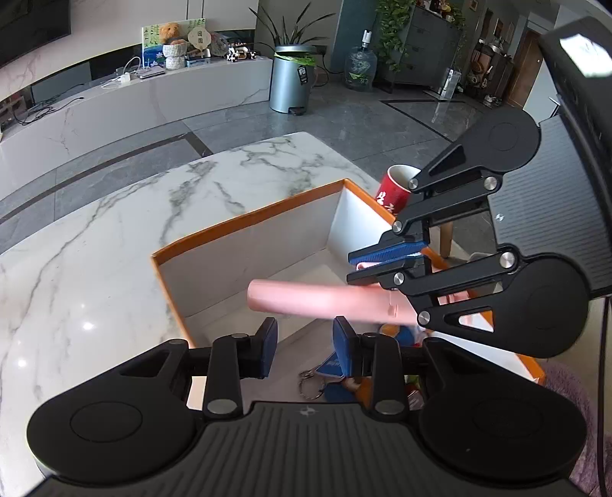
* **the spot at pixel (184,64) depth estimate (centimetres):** 128.6
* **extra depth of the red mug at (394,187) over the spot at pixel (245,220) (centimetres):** 12.4
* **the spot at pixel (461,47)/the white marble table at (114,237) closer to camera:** white marble table at (114,237)
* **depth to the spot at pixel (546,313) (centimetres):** 8.3
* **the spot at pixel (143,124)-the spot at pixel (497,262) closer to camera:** spot at pixel (497,262)
